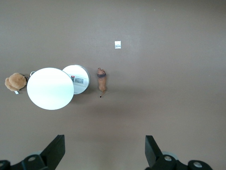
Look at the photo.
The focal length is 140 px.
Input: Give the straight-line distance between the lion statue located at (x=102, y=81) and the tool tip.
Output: roughly 37 cm
